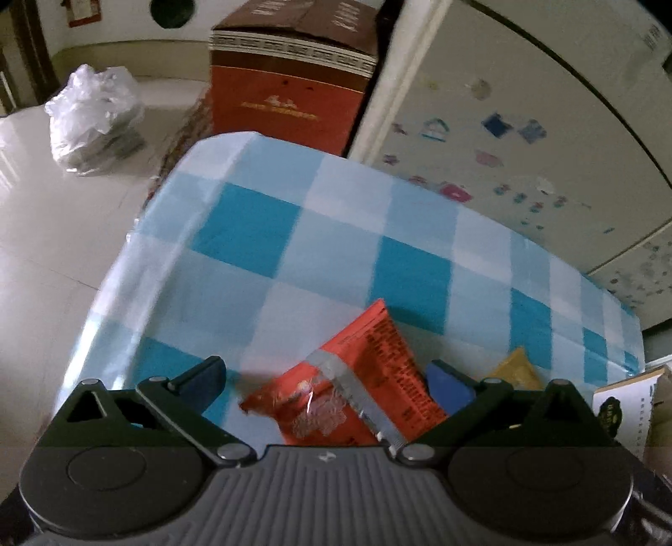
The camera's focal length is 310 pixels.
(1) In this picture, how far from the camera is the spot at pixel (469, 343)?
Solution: around 186 mm
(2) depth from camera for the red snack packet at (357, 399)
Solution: around 129 mm
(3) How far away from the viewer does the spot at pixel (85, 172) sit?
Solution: around 465 mm
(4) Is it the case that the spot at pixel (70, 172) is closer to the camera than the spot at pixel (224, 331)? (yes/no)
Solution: no
